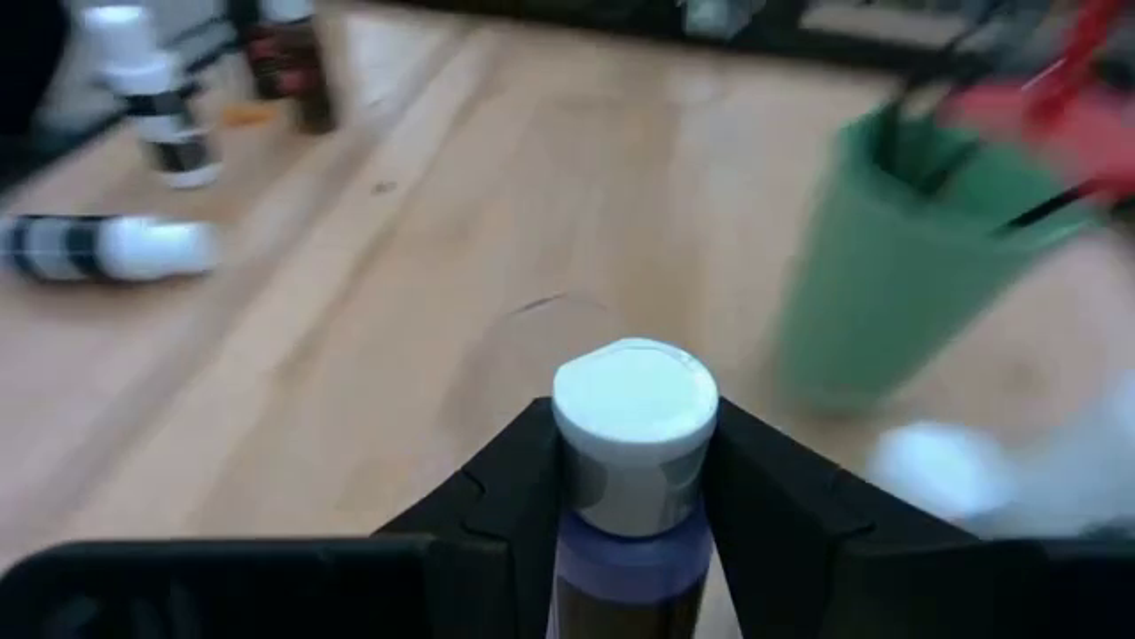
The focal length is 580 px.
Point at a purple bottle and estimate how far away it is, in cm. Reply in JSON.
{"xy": [635, 389], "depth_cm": 9.1}
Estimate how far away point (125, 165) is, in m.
0.384
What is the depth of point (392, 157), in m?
0.412
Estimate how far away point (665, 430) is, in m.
0.084
